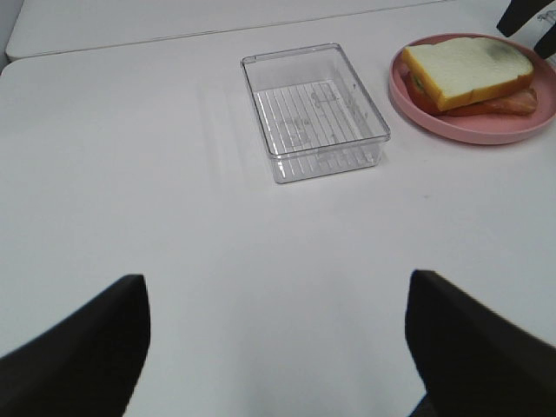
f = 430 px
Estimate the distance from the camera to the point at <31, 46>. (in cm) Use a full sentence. From where the picture was taken, the point at <31, 46> is about 67.3 cm away.
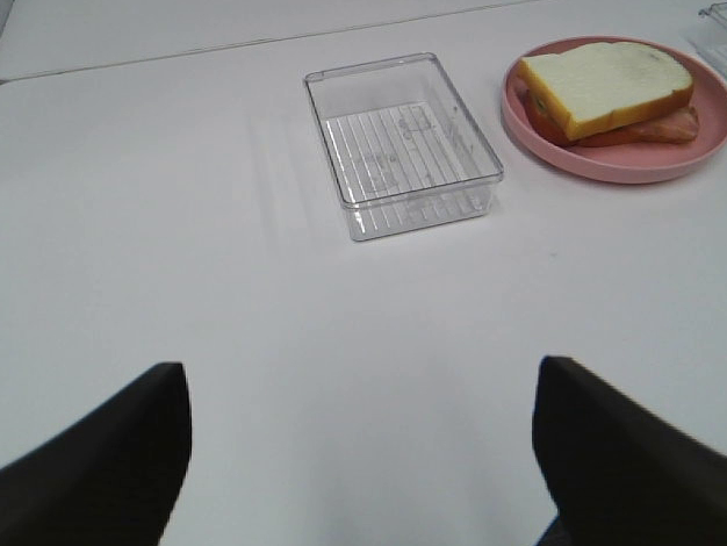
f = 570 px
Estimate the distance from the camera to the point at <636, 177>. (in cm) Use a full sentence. From where the picture was taken, the point at <636, 177> is about 49.0 cm away.
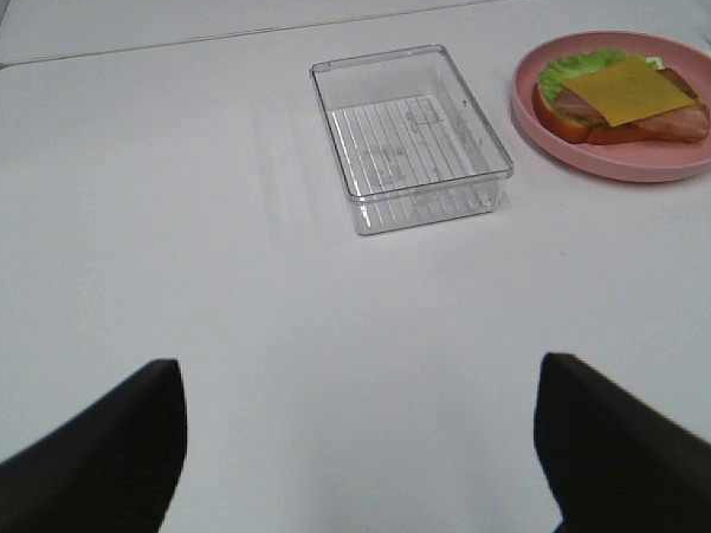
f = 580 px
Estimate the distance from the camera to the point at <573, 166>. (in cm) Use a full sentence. From where the picture was taken, the point at <573, 166> is about 51.9 cm away.
